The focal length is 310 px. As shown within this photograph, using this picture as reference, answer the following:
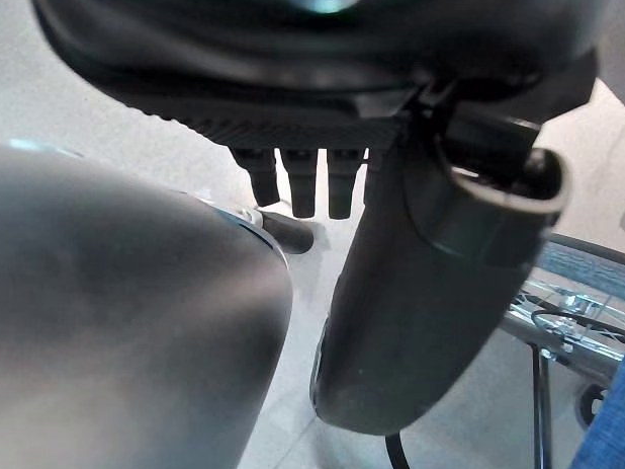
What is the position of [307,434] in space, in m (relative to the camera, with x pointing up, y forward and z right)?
(-0.364, 0.546, -0.008)

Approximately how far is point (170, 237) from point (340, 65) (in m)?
0.054

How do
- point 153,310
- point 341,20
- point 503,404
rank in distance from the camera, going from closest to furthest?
point 341,20 → point 153,310 → point 503,404

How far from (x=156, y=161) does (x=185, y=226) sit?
59.1cm

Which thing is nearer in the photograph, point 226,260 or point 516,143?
point 516,143

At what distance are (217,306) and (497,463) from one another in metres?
0.713

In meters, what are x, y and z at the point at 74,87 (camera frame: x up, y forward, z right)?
(0.277, 0.620, -0.449)

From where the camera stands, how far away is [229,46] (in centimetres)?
4.5

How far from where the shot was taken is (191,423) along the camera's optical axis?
6.3 centimetres

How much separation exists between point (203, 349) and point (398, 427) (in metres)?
0.055

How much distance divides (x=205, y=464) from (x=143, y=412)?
23 millimetres

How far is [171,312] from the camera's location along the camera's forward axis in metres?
0.065

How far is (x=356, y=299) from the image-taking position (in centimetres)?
6.0

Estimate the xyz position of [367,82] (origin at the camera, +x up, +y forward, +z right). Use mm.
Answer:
(23, 48, 9)

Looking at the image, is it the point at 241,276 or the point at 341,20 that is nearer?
the point at 341,20

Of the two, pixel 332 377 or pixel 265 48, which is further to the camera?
pixel 332 377

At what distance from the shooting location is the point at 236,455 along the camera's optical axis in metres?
0.080

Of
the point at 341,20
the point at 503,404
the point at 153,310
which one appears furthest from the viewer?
the point at 503,404

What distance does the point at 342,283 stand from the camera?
6.5cm

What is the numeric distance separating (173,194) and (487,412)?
0.676 metres

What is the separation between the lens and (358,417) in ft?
0.256

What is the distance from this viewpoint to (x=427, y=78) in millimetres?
46

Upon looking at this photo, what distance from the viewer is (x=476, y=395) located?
54.3cm
